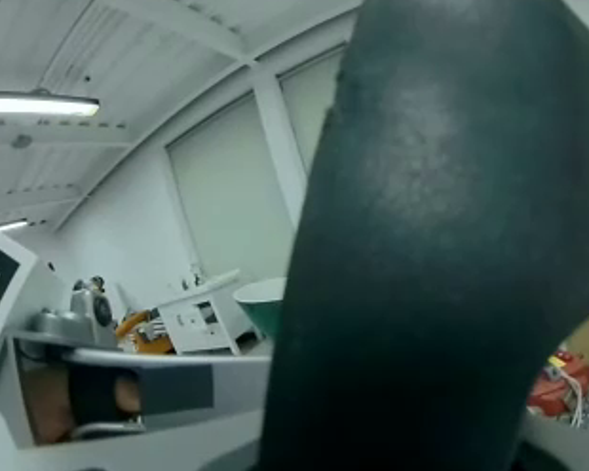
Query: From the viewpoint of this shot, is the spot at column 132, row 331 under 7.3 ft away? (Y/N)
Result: N
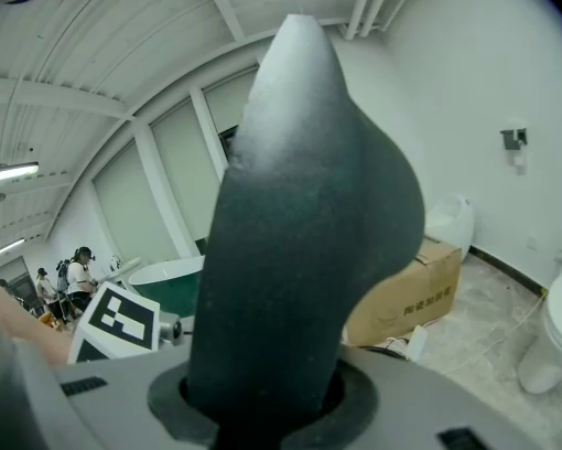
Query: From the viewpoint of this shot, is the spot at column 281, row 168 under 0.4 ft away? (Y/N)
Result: Y
